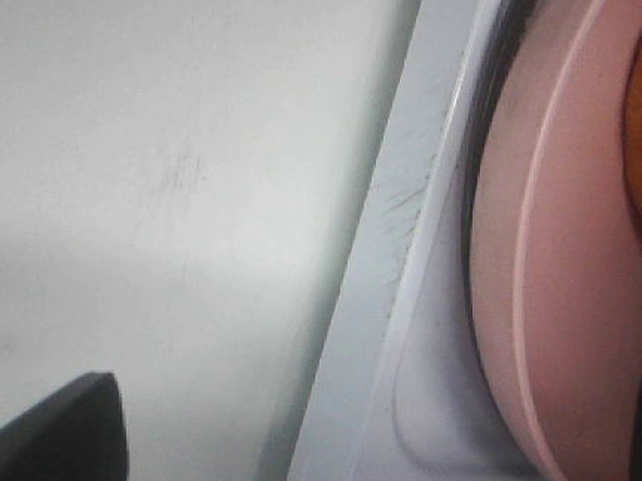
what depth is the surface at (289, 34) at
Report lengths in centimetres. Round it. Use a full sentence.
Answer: The distance between the lens and the surface at (289, 34) is 23 cm.
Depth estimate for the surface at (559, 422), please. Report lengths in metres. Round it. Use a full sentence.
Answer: The camera sees the surface at (559, 422) at a depth of 0.23 m.
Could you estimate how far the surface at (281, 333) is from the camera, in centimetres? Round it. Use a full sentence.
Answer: The estimated depth of the surface at (281, 333) from the camera is 25 cm.
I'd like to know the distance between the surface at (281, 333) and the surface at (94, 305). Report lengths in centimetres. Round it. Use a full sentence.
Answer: Taking depth into account, the surface at (281, 333) and the surface at (94, 305) are 6 cm apart.
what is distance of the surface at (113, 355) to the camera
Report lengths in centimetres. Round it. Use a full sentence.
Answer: The estimated depth of the surface at (113, 355) from the camera is 22 cm.
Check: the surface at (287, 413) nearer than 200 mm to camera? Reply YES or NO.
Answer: NO
